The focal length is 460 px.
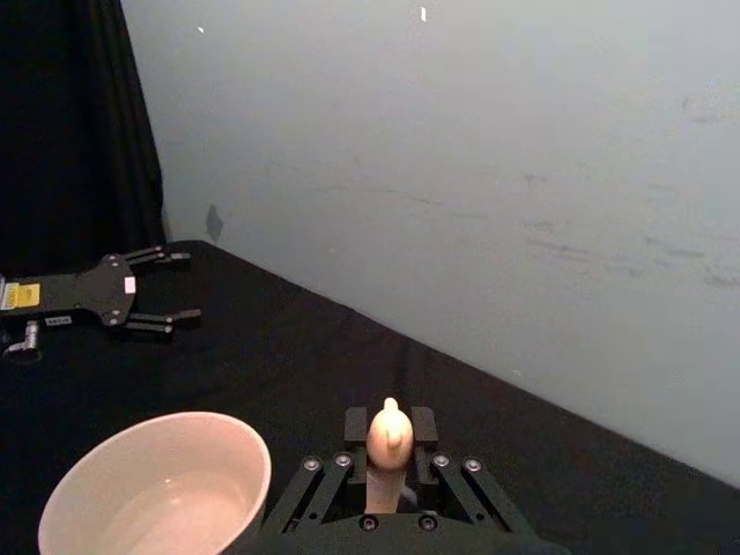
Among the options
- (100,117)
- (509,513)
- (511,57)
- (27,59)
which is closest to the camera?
(509,513)

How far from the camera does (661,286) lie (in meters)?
0.365

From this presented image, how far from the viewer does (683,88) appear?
1.040 ft

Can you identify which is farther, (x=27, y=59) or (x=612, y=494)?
(x=27, y=59)

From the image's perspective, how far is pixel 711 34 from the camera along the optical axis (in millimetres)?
299

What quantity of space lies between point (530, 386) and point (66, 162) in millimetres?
918

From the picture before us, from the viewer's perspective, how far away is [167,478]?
336 mm

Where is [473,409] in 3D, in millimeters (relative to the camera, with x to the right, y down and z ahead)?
(105, 131, 450)

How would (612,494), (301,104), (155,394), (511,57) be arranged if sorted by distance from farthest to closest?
(301,104)
(155,394)
(511,57)
(612,494)

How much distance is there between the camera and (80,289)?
383 millimetres

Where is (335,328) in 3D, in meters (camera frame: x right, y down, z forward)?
(-0.041, 0.066, 0.587)

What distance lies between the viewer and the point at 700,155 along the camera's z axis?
322 millimetres

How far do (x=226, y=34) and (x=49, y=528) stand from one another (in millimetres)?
644

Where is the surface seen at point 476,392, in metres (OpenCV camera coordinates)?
(0.114, 0.119, 0.473)

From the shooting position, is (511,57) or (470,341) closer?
(511,57)

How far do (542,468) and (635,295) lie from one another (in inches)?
6.56

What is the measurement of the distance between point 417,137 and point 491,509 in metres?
0.423

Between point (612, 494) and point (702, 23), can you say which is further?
point (612, 494)

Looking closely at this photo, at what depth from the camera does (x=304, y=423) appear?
431 millimetres

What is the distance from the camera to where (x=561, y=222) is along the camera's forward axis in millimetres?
407

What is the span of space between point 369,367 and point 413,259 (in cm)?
13.7

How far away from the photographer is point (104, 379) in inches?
19.46

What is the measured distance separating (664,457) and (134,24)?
103.7cm
